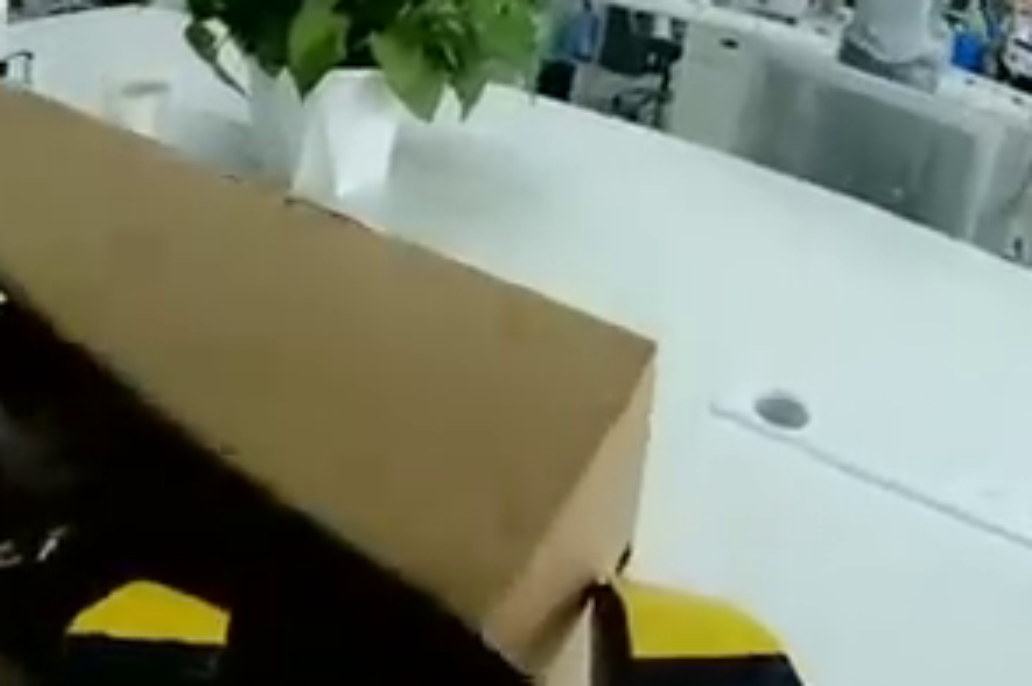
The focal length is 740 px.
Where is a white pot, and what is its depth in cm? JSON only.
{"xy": [330, 141], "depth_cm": 66.2}
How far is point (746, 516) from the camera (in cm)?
35.8
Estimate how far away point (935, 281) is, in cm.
67.3
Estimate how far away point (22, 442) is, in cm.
26.5
